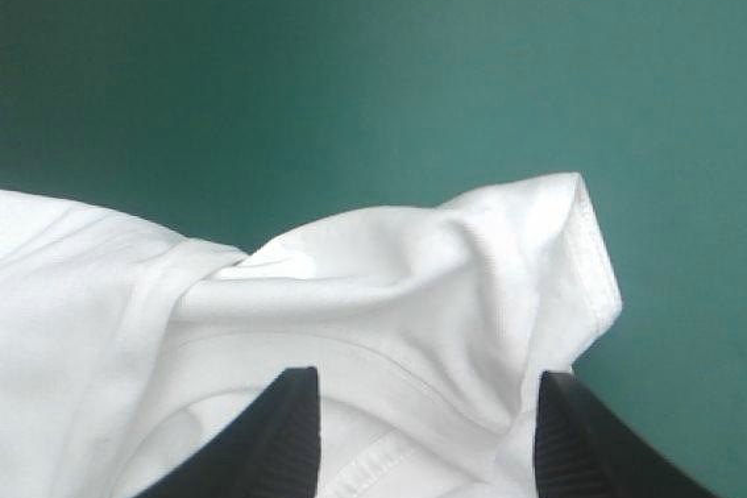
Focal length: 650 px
Operator: Still short of the T-shirt located at [397, 290] after the jaws advance 4.3 centimeters straight ahead?
Robot: Yes
Operator: How far left/right must the TCP travel to sit in line with the T-shirt located at [397, 290]? No need to be exact. Use a full sentence.
Robot: With respect to the gripper tips, the lateral displacement of the T-shirt located at [397, 290] is 1 centimeter to the left.
